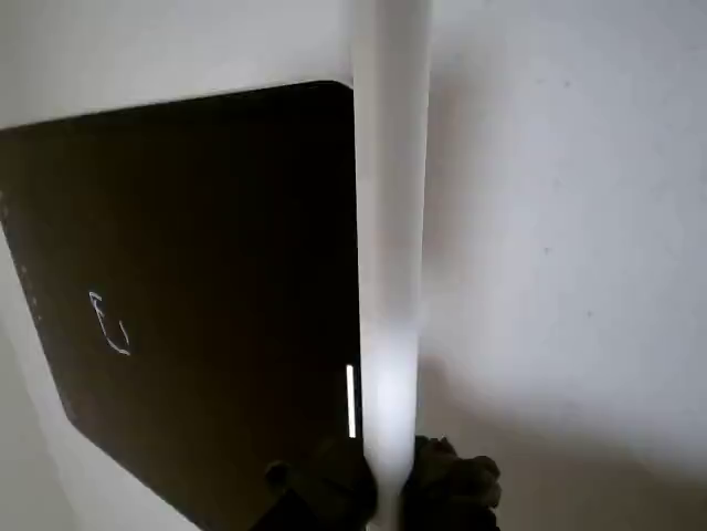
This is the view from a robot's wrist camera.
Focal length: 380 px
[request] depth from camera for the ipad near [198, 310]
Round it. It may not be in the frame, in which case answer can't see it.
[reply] About 15cm.
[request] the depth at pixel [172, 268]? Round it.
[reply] About 15cm.
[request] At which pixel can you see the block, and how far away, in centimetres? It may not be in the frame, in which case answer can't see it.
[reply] can't see it
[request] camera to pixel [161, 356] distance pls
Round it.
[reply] About 18cm.
